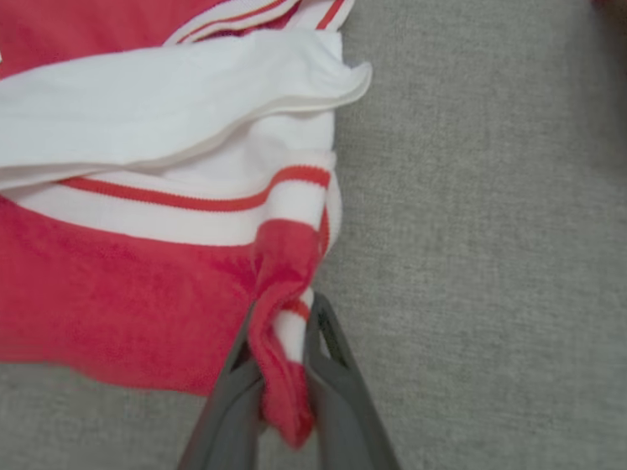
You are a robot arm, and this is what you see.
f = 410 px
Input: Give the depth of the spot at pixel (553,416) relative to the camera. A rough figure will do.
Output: 11 cm
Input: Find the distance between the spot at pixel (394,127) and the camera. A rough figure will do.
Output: 16 cm
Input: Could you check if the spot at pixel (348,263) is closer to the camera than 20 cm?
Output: Yes
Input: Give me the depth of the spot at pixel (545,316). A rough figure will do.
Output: 13 cm
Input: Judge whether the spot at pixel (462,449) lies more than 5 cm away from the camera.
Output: Yes
